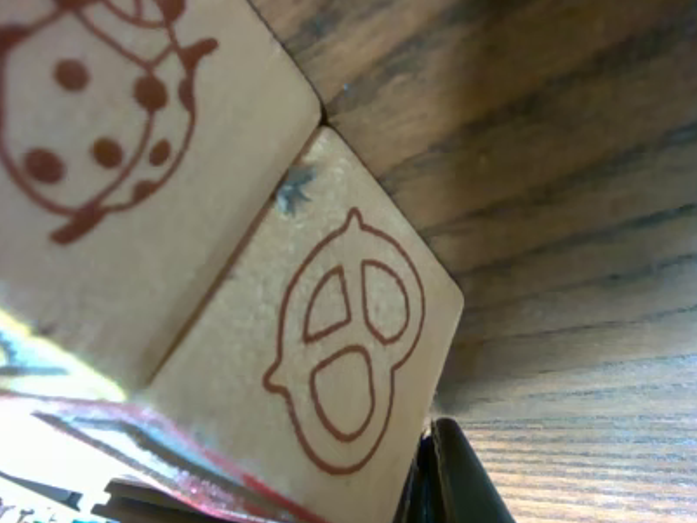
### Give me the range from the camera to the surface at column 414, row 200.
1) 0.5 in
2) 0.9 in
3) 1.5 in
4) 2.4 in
4

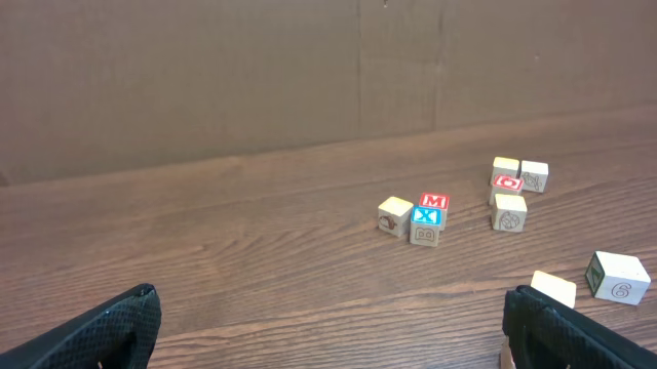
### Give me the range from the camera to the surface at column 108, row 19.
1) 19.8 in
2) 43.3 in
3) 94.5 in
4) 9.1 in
1

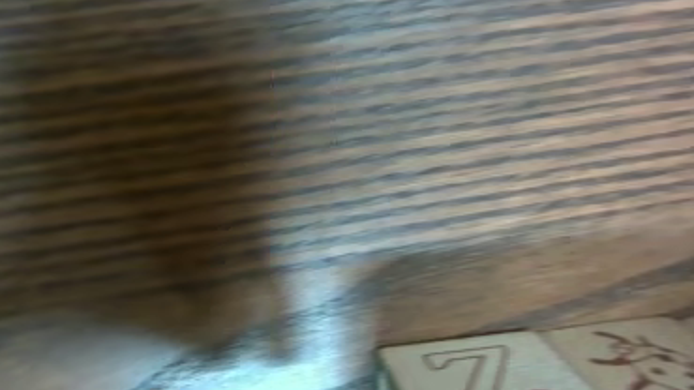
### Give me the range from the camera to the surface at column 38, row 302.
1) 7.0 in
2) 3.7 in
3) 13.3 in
2

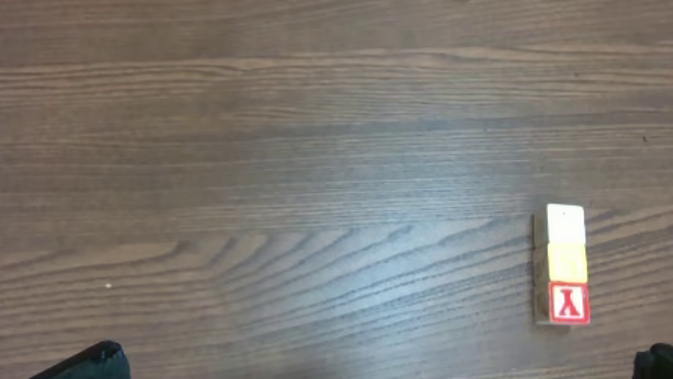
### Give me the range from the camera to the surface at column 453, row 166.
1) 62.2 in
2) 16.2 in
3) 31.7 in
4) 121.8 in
2

